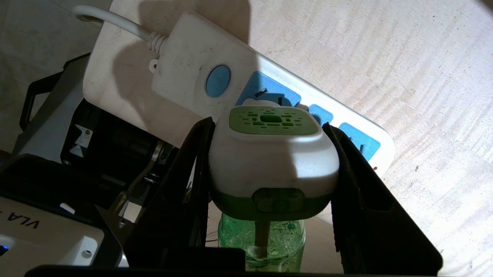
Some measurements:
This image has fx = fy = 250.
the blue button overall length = 2 centimeters
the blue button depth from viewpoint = 16 centimeters
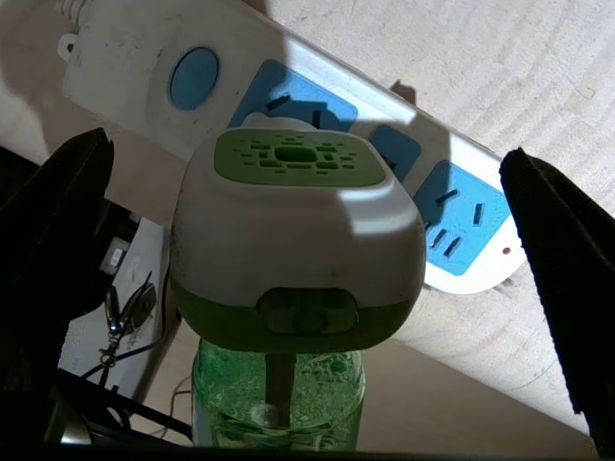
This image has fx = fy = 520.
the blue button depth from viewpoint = 16 centimeters
